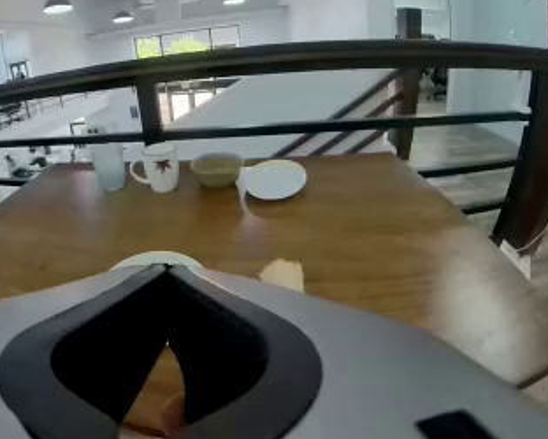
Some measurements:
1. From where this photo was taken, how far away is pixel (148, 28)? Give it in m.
Roughly 3.42 m.
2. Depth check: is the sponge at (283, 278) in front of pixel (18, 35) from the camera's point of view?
Yes.
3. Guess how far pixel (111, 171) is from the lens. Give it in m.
Roughly 0.51 m.
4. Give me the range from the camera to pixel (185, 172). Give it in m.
Roughly 0.62 m.
